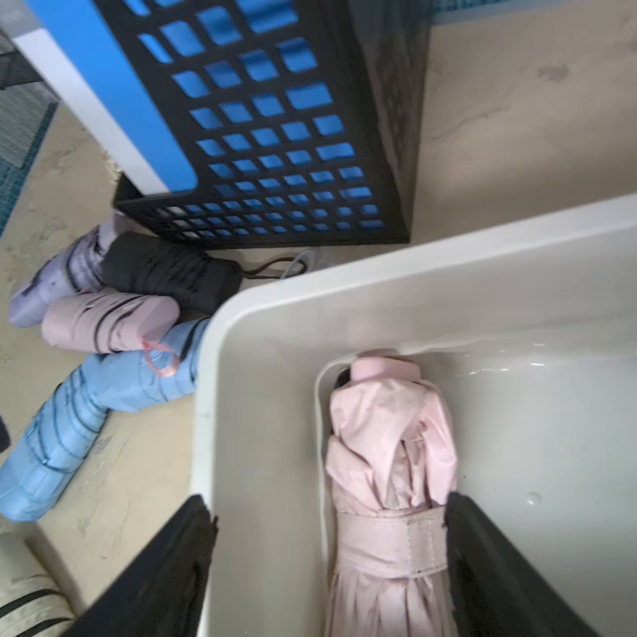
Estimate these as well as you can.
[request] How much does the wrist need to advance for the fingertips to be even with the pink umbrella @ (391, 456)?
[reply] 3 in
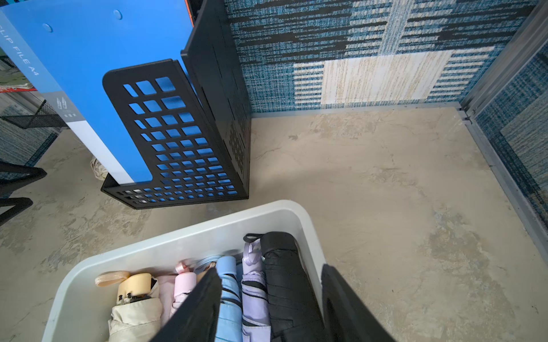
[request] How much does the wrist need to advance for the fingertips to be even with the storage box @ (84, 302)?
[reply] 3 in
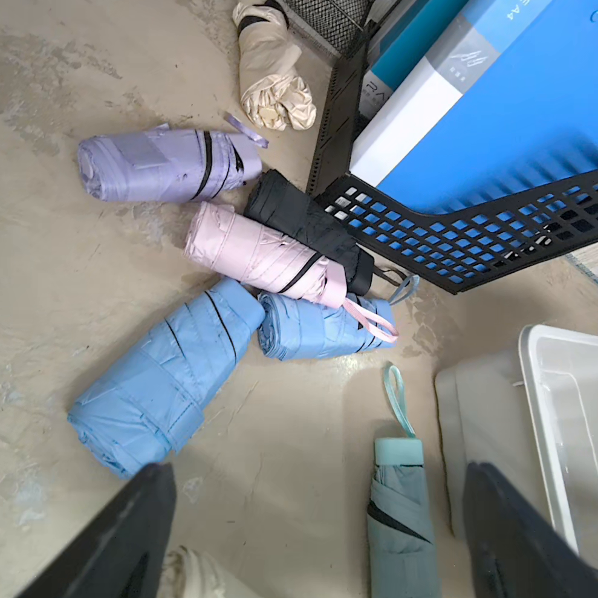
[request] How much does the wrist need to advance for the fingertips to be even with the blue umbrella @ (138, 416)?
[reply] 6 in
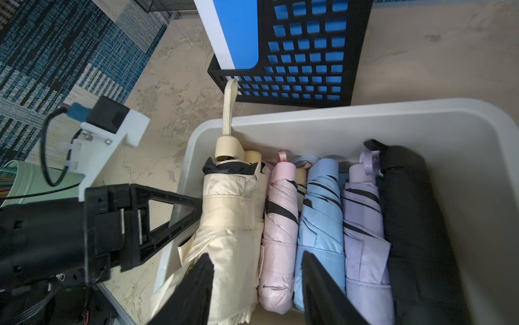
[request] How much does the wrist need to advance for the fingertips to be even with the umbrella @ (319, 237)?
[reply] 3 in
